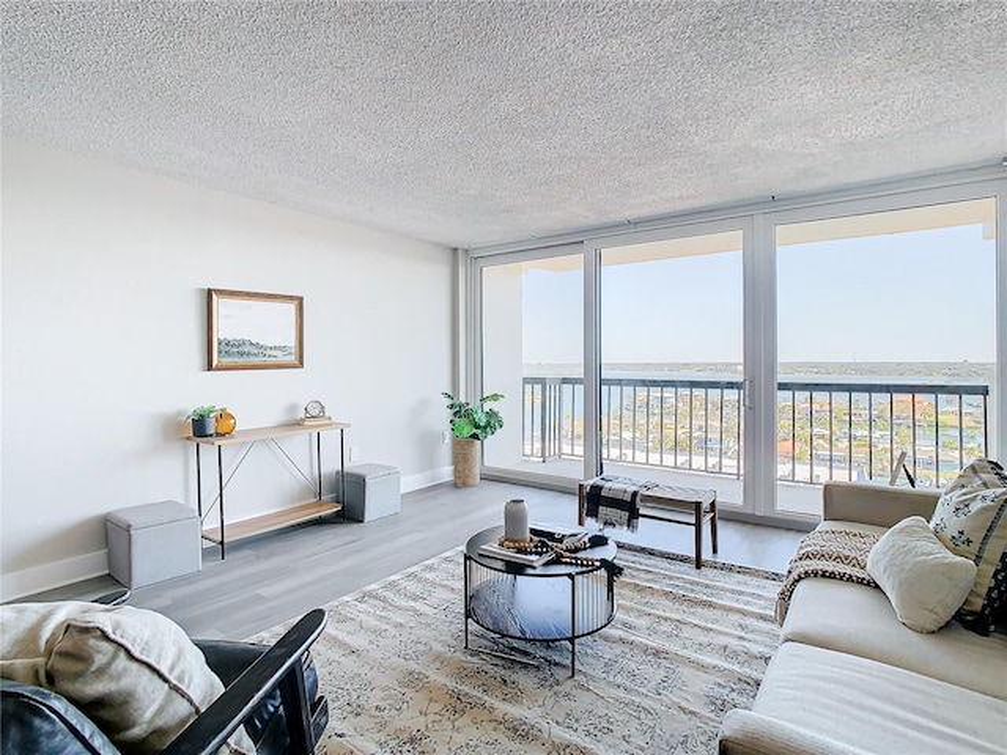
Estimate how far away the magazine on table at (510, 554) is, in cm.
212.9
